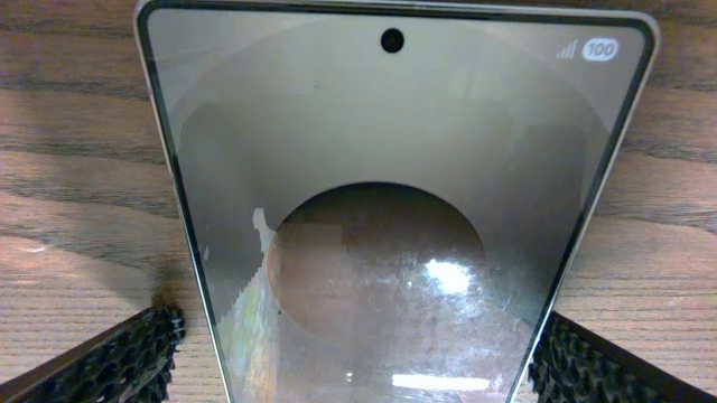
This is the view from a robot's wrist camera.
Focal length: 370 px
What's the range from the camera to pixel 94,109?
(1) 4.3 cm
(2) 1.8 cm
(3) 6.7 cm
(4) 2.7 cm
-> 3
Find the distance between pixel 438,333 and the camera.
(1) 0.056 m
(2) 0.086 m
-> 2
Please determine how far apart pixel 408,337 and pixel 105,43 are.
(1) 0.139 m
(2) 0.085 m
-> 2
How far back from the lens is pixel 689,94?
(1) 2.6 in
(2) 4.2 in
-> 1
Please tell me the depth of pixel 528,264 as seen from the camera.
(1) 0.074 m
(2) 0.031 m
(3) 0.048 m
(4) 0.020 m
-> 1
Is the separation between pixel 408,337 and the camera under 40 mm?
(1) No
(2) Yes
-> 1
